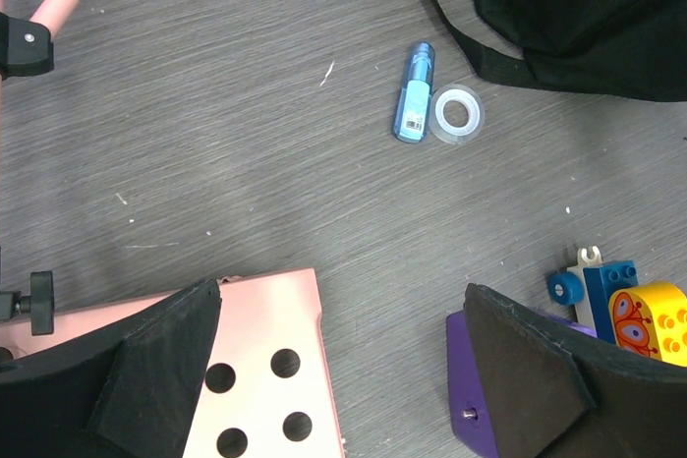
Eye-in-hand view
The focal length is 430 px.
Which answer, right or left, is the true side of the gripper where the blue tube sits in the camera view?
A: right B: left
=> A
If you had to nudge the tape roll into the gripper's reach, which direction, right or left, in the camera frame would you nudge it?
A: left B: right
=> A
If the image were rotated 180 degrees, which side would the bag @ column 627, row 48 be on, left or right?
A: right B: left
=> B
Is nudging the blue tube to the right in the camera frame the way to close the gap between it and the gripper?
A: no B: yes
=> A
